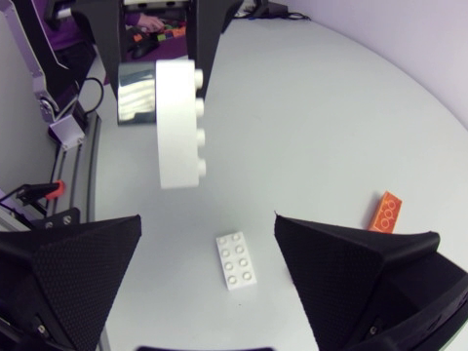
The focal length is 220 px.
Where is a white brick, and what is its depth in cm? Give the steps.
Position in the image: (237, 260)
Endpoints: (221, 264), (250, 257)
Apparent size = sqrt((250 - 221)**2 + (264 - 257)**2) = 30 px
True size ~ 3.4 cm
Depth = focal length * true size / apparent size = 220 * 3.4 / 30 = 24.9 cm
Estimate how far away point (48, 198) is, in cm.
29.4
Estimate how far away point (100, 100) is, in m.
0.365
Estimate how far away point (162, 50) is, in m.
0.713
